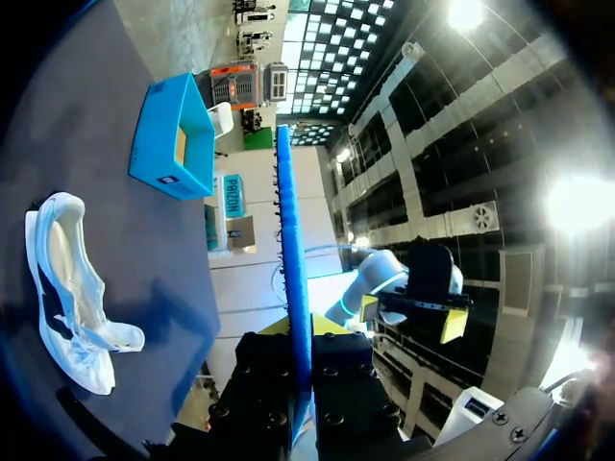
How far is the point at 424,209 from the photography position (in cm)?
436.5

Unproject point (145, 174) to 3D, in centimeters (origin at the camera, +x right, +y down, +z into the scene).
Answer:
(-39.6, -15.1, 37.1)

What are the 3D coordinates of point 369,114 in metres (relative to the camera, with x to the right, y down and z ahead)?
(2.073, -3.917, 5.541)

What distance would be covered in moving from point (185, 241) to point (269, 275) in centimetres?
163.2

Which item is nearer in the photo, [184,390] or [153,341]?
[153,341]

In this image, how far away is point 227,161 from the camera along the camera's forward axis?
258.6 cm

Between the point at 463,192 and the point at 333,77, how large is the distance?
17.478ft

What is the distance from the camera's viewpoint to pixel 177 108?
353 mm

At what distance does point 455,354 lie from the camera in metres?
3.292

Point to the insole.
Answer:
(293,240)

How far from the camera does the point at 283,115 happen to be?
271.84 inches

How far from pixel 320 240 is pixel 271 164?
123.6 cm

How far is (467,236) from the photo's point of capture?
3344 millimetres

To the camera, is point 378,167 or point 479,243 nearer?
point 479,243

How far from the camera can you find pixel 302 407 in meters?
0.066

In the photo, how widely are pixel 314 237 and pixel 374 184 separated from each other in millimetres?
4304

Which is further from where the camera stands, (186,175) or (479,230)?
(479,230)

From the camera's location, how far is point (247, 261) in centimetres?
228.4
